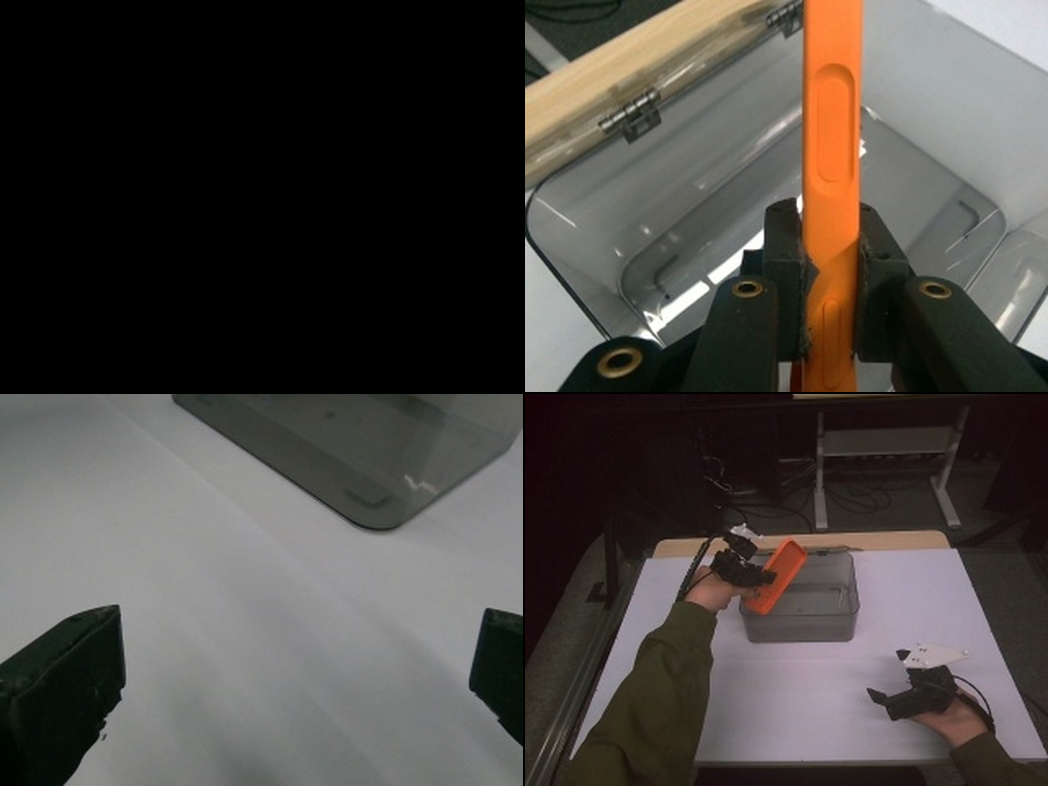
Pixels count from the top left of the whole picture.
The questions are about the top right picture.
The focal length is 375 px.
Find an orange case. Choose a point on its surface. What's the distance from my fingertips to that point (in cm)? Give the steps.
Where the fingertips would meet: pixel (817, 231), depth ~ 11.4 cm
Orange case: pixel (830, 145), depth ~ 8.2 cm
Forward = object depth - fingertip depth = 8.2 - 11.4 = -3.2 cm
Right of the fingertips ~ 0.0 cm
Down from the fingertips ~ -2.1 cm
Total distance = sqrt(forward**2 + right**2 + down**2) = sqrt((-3.2)**2 + 0.0**2 + (-2.1)**2) = 3.8 cm
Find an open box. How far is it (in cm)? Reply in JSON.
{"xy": [973, 130], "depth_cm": 24.4}
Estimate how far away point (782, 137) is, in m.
0.285
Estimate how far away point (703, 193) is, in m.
0.260
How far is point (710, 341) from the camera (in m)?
0.058
